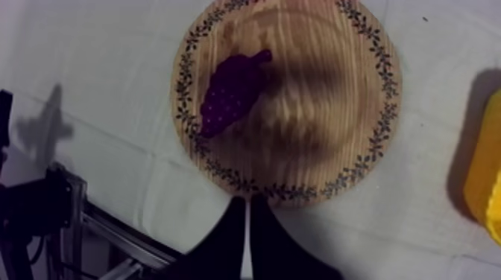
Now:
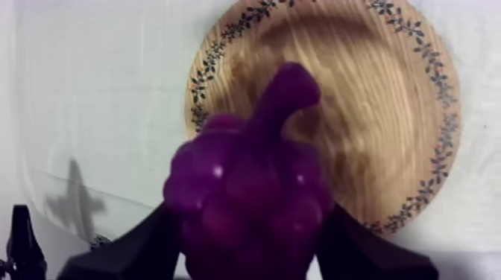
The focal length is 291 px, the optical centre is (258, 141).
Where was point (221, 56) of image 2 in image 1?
[219, 20]
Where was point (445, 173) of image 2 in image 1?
[380, 153]
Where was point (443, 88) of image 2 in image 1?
[388, 82]
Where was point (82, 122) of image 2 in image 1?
[80, 52]
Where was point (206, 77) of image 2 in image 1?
[201, 33]
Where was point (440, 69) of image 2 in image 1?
[388, 67]
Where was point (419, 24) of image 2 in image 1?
[378, 31]
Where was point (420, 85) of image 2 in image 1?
[369, 77]
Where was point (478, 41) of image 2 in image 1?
[426, 56]
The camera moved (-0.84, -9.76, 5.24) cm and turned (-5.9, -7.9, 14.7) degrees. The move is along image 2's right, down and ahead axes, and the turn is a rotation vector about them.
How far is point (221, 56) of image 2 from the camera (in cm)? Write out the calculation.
In image 1: (219, 20)
Lens distortion: too large to triangulate
Estimated depth ≈ 31.2 cm
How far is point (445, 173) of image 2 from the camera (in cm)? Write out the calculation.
In image 1: (380, 153)
Lens distortion: too large to triangulate
Estimated depth ≈ 26.4 cm
